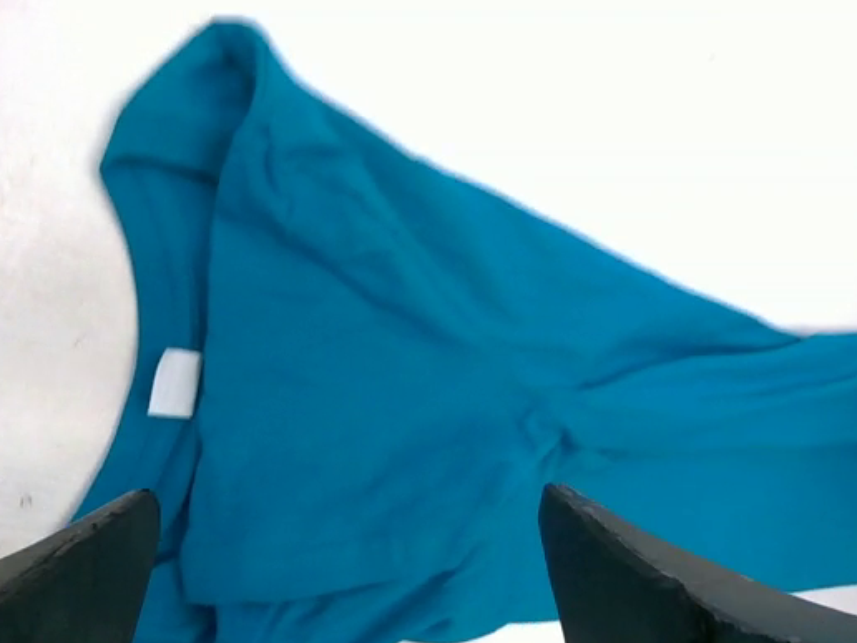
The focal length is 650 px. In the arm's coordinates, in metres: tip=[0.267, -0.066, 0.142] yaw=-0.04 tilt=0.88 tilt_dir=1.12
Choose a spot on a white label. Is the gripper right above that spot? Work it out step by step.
White label: pixel (178, 374)
Going straight down, the gripper lands at: (223, 432)
Gap right in the picture: about -0.018 m
Gap up in the picture: about 0.023 m
Picture right, in the arm's axes = (cos(yaw), sin(yaw)) = (cos(-0.04), sin(-0.04)) = (0.999, -0.040)
Picture up, in the arm's axes = (-sin(yaw), cos(yaw)) = (0.040, 0.999)
Move = gap right * picture right + gap up * picture up = -0.018 * (0.999, -0.040) + 0.023 * (0.040, 0.999) = (-0.017, 0.024) m
Goal = tip + move = (0.267, -0.066) + (-0.017, 0.024) = (0.250, -0.042) m
Distance to move = sqrt((-0.017)^2 + 0.024^2) = 0.029 m
Lined up (within 0.02 m)? 0.029 >= 0.02, so no
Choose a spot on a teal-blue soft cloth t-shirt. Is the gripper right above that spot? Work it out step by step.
Teal-blue soft cloth t-shirt: pixel (426, 356)
Going straight down, the gripper lands at: (223, 432)
Gap right in the picture: about 0.095 m
Gap up in the picture: about 0.030 m
Picture right, in the arm's axes = (cos(yaw), sin(yaw)) = (cos(-0.04), sin(-0.04)) = (0.999, -0.040)
Picture up, in the arm's axes = (-sin(yaw), cos(yaw)) = (0.040, 0.999)
Move = gap right * picture right + gap up * picture up = 0.095 * (0.999, -0.040) + 0.030 * (0.040, 0.999) = (0.096, 0.026) m
Goal = tip + move = (0.267, -0.066) + (0.096, 0.026) = (0.363, -0.040) m
Distance to move = sqrt(0.096^2 + 0.026^2) = 0.099 m
Lined up (within 0.02 m)? 0.099 >= 0.02, so no
